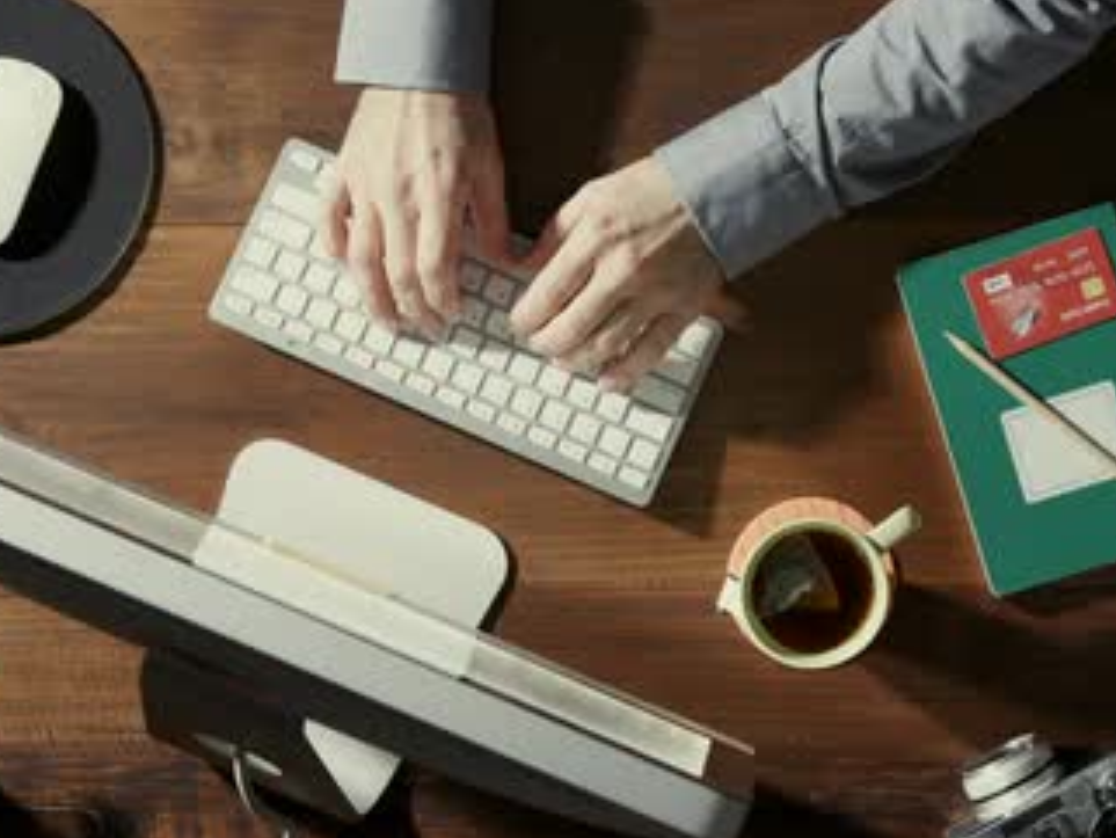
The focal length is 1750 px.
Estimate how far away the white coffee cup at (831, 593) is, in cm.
104.3
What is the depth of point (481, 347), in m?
1.07
